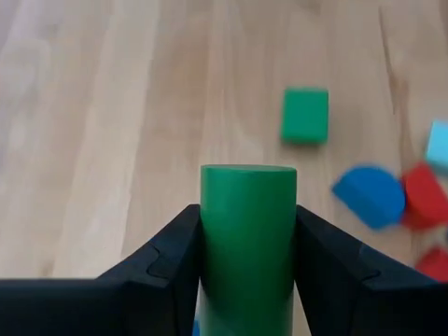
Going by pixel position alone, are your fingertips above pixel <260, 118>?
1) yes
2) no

2) no

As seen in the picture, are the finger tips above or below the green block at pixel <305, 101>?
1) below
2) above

1) below

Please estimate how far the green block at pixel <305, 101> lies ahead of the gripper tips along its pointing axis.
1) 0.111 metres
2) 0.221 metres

1) 0.111 metres

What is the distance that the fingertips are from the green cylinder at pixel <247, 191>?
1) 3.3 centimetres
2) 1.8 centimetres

1) 3.3 centimetres

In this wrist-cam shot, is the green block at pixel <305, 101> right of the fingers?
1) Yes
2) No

1) Yes

